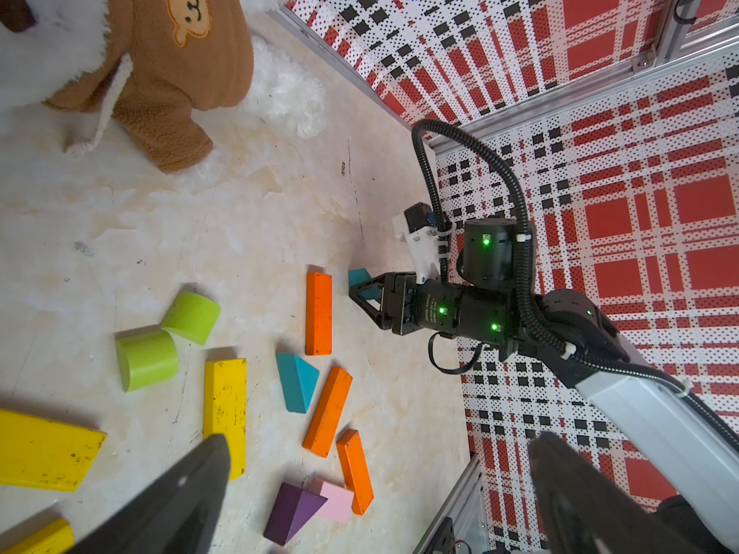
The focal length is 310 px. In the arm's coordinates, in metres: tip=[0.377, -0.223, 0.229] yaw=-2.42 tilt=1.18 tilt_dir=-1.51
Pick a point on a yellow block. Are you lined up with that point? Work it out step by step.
Yellow block: pixel (12, 447)
Spot straight below the gripper: (116, 421)
Error right in the picture ≈ -0.046 m
Error up in the picture ≈ -0.007 m
Picture right, in the arm's axes = (cos(yaw), sin(yaw)) = (cos(-2.42), sin(-2.42)) = (-0.751, -0.661)
Picture up, in the arm's axes = (-sin(yaw), cos(yaw)) = (0.661, -0.751)
Move = error right * picture right + error up * picture up = -0.046 * (-0.751, -0.661) + (-0.007) * (0.661, -0.751) = (0.030, 0.036) m
Goal = tip + move = (0.377, -0.223) + (0.030, 0.036) = (0.407, -0.187) m
Length of the move = sqrt(0.030^2 + 0.036^2) = 0.047 m
Lined up (within 0.02 m)? 0.047 >= 0.02, so no
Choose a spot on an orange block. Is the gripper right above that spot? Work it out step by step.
Orange block: pixel (324, 425)
Spot straight below the gripper: (116, 421)
Error right in the picture ≈ 0.187 m
Error up in the picture ≈ -0.014 m
Picture right, in the arm's axes = (cos(yaw), sin(yaw)) = (cos(-2.42), sin(-2.42)) = (-0.751, -0.661)
Picture up, in the arm's axes = (-sin(yaw), cos(yaw)) = (0.661, -0.751)
Move = error right * picture right + error up * picture up = 0.187 * (-0.751, -0.661) + (-0.014) * (0.661, -0.751) = (-0.150, -0.113) m
Goal = tip + move = (0.377, -0.223) + (-0.150, -0.113) = (0.227, -0.336) m
Length of the move = sqrt((-0.150)^2 + (-0.113)^2) = 0.188 m
Lined up (within 0.02 m)? 0.188 >= 0.02, so no
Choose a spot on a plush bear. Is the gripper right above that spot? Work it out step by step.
Plush bear: pixel (136, 60)
Spot straight below the gripper: (116, 421)
Error right in the picture ≈ -0.059 m (measured in the arm's xy plane; from this camera angle, the point appears right of the landing spot)
Error up in the picture ≈ 0.190 m
Picture right, in the arm's axes = (cos(yaw), sin(yaw)) = (cos(-2.42), sin(-2.42)) = (-0.751, -0.661)
Picture up, in the arm's axes = (-sin(yaw), cos(yaw)) = (0.661, -0.751)
Move = error right * picture right + error up * picture up = -0.059 * (-0.751, -0.661) + 0.190 * (0.661, -0.751) = (0.170, -0.104) m
Goal = tip + move = (0.377, -0.223) + (0.170, -0.104) = (0.547, -0.327) m
Length of the move = sqrt(0.170^2 + (-0.104)^2) = 0.199 m
Lined up (within 0.02 m)? 0.199 >= 0.02, so no
